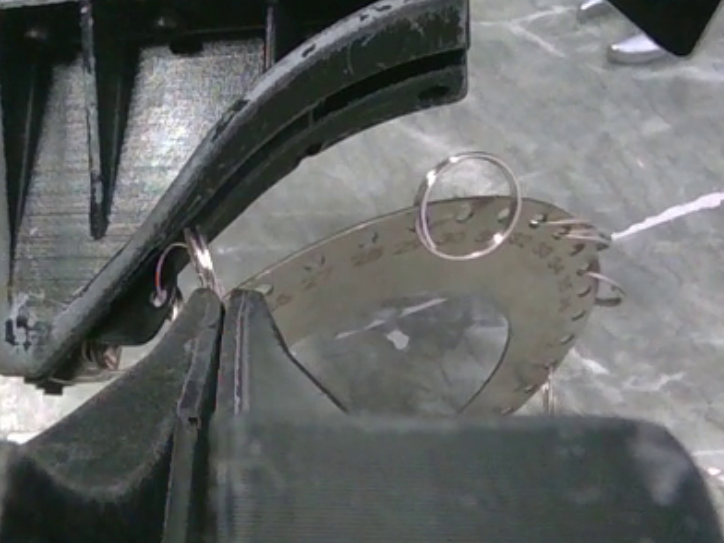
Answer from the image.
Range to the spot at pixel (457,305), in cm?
29.7 centimeters
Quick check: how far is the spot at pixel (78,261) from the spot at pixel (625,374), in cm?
19.3 centimeters
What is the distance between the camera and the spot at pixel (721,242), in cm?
30.6 centimeters
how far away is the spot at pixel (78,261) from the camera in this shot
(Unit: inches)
6.5 inches
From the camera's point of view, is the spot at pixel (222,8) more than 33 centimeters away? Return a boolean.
false
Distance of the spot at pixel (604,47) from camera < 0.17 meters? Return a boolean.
false
